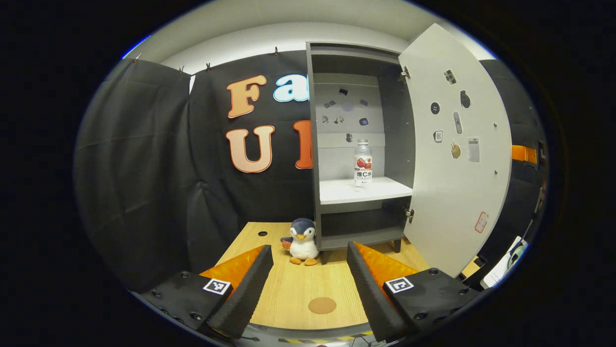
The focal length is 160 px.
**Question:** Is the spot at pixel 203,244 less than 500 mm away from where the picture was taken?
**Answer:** No.

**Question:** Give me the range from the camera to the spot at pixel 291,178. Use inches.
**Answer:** Depth: 37.4 in.

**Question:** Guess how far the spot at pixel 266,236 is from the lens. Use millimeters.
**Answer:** About 813 mm.

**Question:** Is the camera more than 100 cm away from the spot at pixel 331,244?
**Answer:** No.

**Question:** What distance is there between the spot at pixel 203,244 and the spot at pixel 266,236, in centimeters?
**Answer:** The distance is about 51.3 cm.

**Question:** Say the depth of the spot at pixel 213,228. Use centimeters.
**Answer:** About 92.1 cm.

